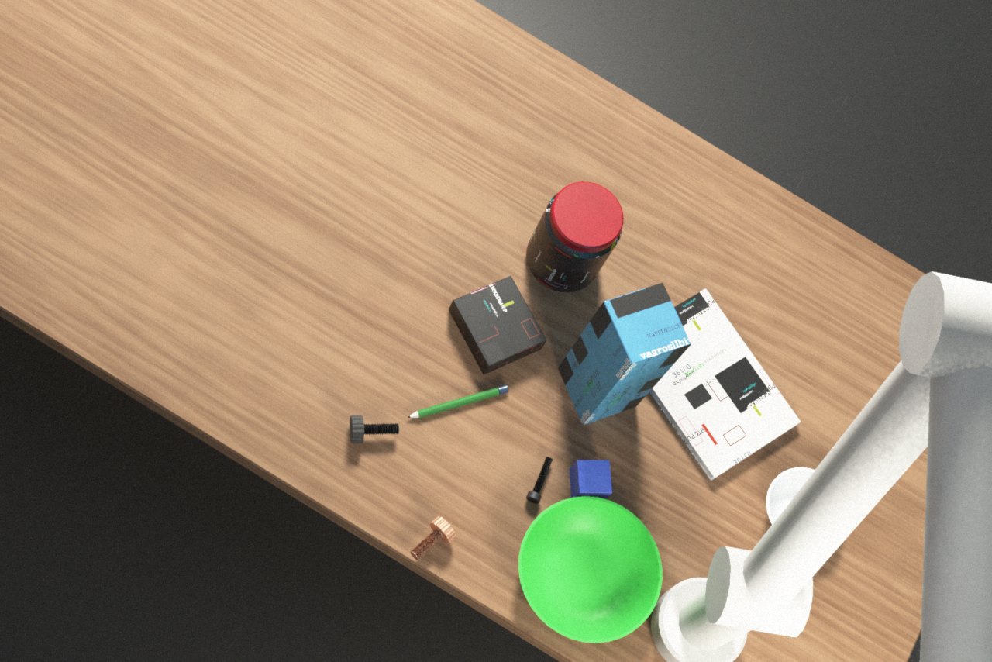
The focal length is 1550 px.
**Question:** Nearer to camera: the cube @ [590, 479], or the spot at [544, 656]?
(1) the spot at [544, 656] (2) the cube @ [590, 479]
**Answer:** (2) the cube @ [590, 479]

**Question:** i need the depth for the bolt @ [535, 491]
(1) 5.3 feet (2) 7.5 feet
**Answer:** (1) 5.3 feet

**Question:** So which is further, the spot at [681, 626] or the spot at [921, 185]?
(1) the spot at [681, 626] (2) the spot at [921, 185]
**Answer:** (2) the spot at [921, 185]

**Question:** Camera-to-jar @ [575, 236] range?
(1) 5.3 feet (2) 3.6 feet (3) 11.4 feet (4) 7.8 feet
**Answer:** (1) 5.3 feet

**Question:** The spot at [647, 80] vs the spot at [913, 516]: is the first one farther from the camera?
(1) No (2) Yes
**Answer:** (2) Yes

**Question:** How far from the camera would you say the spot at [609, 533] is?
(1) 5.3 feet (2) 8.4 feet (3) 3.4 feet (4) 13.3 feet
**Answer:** (1) 5.3 feet

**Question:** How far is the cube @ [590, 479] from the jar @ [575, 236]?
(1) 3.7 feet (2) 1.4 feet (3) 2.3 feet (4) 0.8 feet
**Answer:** (4) 0.8 feet

